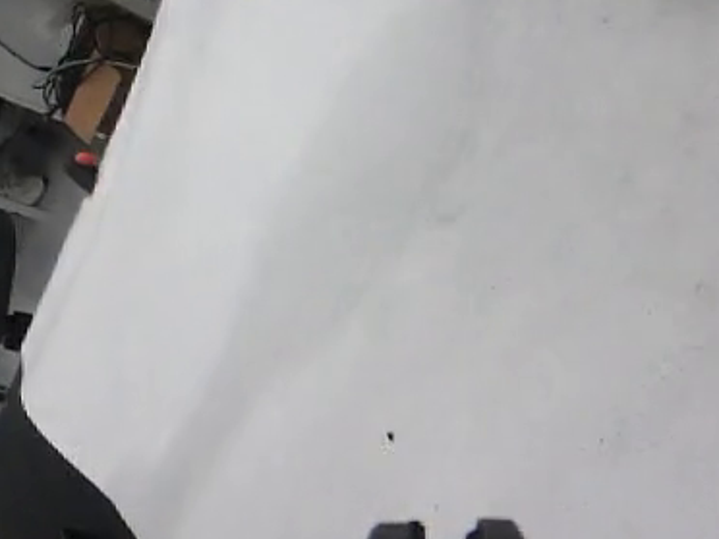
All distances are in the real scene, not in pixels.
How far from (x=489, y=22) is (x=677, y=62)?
10.0cm

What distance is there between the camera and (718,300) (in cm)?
24.4

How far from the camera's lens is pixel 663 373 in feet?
0.820

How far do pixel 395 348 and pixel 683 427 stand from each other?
0.129m

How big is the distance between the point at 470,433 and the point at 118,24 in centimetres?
225.0

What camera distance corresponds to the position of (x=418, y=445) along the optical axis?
32.0 cm

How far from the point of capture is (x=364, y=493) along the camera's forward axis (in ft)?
1.094

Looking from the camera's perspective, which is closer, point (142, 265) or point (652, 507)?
point (652, 507)

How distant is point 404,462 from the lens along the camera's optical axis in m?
0.322

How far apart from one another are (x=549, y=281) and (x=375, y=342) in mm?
85

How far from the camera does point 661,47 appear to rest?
29.1 centimetres

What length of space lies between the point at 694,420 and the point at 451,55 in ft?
0.643

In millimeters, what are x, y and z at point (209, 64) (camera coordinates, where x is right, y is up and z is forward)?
(-88, 121, 576)

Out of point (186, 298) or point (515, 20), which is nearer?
point (515, 20)

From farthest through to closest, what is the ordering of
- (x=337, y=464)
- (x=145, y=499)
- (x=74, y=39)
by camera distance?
1. (x=74, y=39)
2. (x=145, y=499)
3. (x=337, y=464)

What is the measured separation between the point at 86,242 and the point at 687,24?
0.458 m

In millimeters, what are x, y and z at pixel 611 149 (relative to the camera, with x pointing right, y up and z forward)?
(79, 37, 293)

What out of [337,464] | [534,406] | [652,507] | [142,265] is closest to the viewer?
[652,507]

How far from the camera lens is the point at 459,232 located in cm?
34.0

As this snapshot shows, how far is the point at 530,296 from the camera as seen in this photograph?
300 mm

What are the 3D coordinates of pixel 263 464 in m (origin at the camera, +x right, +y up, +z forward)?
(-0.039, -0.080, 0.391)

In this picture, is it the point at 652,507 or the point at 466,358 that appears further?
the point at 466,358

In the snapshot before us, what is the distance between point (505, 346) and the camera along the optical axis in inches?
11.86
